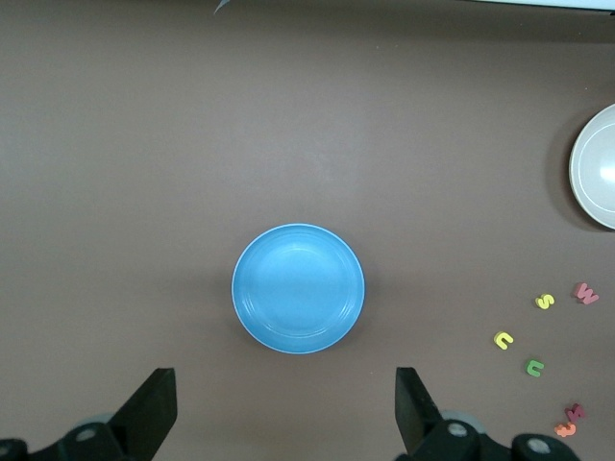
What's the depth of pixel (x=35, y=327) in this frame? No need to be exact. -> 575 millimeters
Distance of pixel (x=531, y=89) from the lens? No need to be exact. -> 562 millimeters
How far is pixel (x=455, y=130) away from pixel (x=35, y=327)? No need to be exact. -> 718 millimeters
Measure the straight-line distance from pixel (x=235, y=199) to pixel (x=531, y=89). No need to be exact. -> 481 millimeters
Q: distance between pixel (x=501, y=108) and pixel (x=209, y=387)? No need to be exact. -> 628 millimeters
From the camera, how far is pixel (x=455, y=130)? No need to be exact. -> 565 millimeters
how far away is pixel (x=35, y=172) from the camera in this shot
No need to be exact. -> 557 millimeters
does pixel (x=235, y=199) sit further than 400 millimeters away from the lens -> yes
